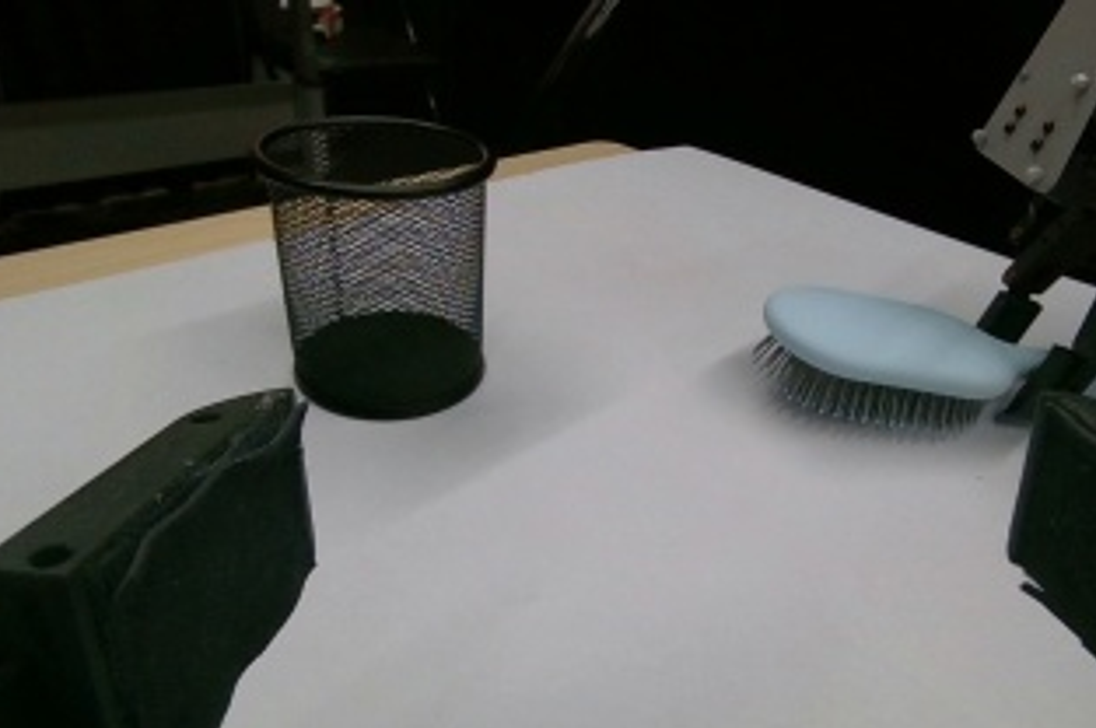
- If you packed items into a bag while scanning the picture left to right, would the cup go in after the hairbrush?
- no
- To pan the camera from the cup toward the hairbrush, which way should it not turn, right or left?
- left
